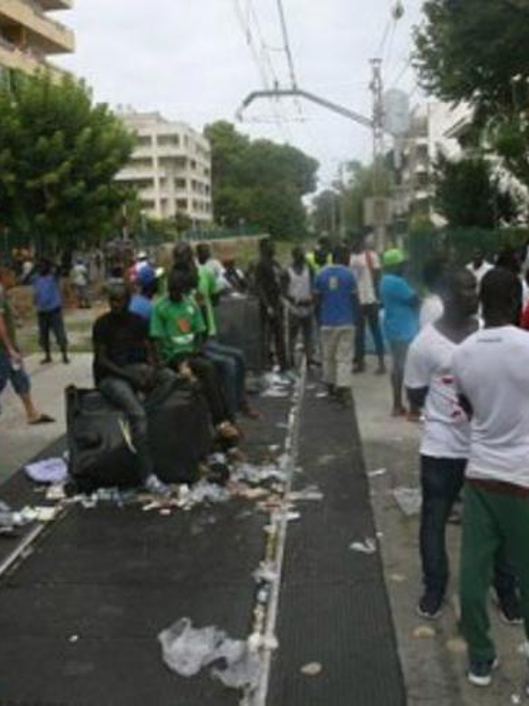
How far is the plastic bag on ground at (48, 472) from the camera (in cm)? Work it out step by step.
Endpoints: (27, 476), (67, 466)
Real size ~ 37.0 cm
Size in the image = sqrt((67 - 27)**2 + (476 - 466)**2) = 41 px
Focal length ~ 970 px
Distance from the camera = focal length * real size / size in the image = 970 * 37.0 / 41 = 875.4 cm
